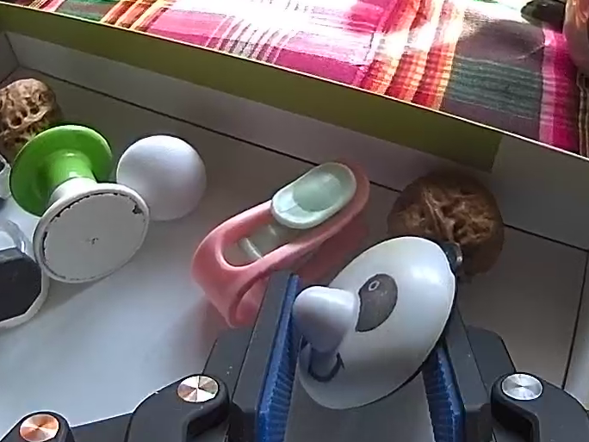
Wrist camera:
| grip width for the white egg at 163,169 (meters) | 0.025 |
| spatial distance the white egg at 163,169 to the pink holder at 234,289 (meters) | 0.040 |
